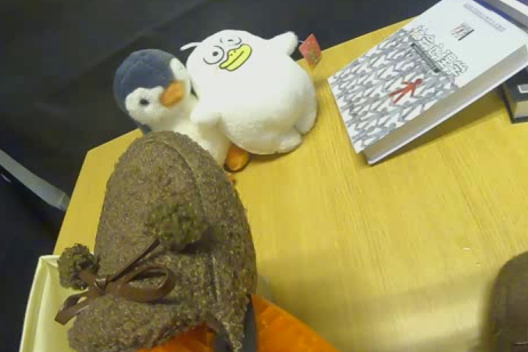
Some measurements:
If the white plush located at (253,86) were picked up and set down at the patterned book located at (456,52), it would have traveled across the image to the right.
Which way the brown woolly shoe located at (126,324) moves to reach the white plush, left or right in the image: right.
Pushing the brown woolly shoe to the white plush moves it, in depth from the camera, farther
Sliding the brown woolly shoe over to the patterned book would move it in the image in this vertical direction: up.
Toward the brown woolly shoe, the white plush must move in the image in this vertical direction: down.
